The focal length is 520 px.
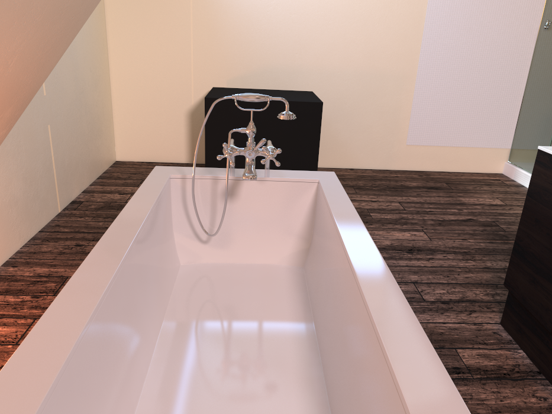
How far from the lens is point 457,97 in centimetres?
504

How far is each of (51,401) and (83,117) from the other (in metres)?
3.59

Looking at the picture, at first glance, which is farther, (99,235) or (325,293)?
(99,235)

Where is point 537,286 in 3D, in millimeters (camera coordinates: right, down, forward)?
(1053, 320, 2082)

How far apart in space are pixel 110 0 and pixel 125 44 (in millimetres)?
373

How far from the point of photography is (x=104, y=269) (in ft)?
4.31

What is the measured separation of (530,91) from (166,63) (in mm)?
3402

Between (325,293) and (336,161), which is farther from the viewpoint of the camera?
(336,161)

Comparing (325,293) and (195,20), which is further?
(195,20)

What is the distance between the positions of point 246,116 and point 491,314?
7.36 ft

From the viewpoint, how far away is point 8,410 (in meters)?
0.83

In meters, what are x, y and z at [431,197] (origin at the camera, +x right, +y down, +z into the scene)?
(1.31, -0.08, 4.38)

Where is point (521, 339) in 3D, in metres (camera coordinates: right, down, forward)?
(1.07, 0.58, 2.24)

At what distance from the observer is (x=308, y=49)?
15.9 ft

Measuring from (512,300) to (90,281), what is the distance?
1865 millimetres

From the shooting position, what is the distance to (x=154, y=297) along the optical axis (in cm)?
177

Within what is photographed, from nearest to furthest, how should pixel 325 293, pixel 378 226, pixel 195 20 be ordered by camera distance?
1. pixel 325 293
2. pixel 378 226
3. pixel 195 20

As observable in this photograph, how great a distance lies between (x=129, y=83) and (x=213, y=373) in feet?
12.9

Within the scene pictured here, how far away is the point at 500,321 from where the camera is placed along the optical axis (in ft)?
8.06

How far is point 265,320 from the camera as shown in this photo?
1822 mm

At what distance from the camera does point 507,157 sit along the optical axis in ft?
17.3

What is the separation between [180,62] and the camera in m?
4.85

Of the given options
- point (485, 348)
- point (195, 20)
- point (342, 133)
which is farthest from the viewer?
point (342, 133)
